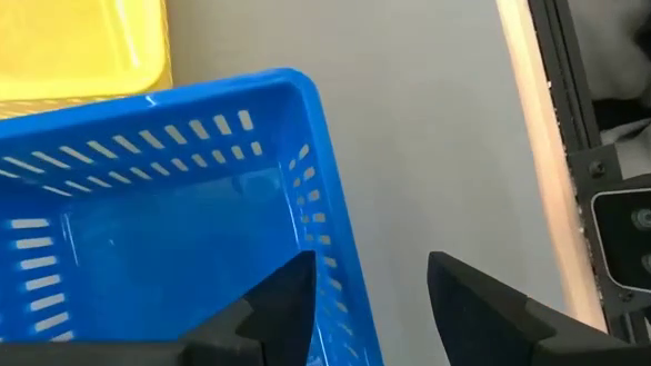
I need the distance from the fingertips to the blue basket located at column 161, row 193.
about 11.0 centimeters

